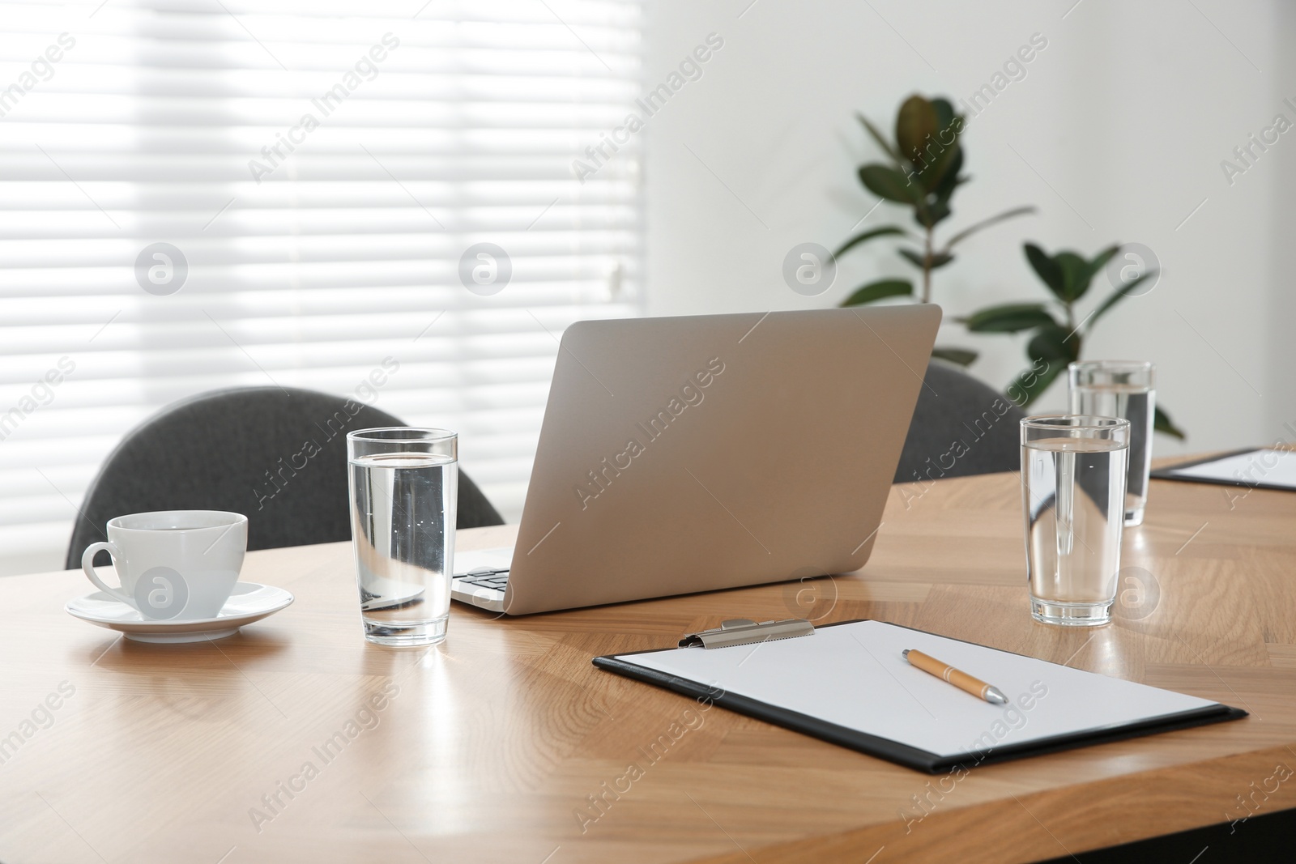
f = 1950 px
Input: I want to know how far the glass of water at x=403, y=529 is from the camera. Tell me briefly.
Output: Approximately 1.23 m.
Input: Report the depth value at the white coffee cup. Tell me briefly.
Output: The depth is 1.24 m.
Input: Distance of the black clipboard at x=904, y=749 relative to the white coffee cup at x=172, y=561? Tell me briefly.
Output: approx 0.50 m
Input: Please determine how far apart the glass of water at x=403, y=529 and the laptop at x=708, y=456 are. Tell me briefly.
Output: About 0.22 m apart.
